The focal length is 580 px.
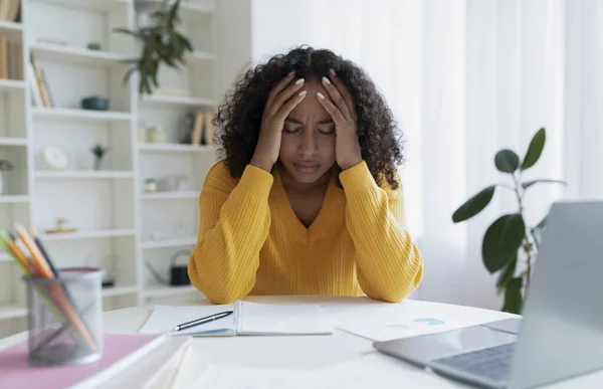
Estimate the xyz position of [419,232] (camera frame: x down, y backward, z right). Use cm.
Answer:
(19, -289, 59)

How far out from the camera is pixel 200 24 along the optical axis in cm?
370

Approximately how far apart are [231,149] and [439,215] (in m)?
1.42

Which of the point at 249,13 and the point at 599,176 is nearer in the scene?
the point at 599,176

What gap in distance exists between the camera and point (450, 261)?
8.88 ft

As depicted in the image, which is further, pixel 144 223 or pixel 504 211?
pixel 144 223

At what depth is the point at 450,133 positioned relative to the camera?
2680 mm

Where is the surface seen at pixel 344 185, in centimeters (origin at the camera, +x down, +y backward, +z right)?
(-2, -144, 11)

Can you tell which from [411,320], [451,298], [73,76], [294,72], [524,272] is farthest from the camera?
[73,76]

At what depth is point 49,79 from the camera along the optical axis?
3.14m

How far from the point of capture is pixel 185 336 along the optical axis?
94cm

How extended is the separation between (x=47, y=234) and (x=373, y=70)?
189cm

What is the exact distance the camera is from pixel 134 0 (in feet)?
10.7

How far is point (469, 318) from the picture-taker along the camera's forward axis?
1.09m

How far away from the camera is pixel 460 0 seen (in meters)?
2.67

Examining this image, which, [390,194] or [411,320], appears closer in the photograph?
[411,320]

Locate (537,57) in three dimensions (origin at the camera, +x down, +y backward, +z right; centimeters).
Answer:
(-55, -232, 95)

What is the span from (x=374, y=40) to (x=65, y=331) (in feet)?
8.85

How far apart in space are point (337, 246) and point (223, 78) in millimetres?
2266

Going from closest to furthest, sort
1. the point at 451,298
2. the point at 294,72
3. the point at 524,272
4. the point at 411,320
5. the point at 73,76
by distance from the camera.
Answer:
1. the point at 411,320
2. the point at 294,72
3. the point at 524,272
4. the point at 451,298
5. the point at 73,76

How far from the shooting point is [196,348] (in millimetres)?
903

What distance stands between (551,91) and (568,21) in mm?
267

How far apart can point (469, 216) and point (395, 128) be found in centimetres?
51
